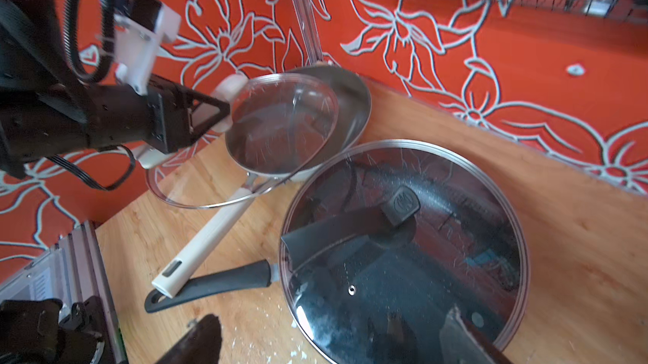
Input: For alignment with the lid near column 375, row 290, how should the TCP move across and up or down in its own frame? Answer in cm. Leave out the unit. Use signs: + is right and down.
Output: (4.8, 15.4)
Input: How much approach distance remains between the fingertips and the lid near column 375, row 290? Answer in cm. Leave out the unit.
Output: 15.3
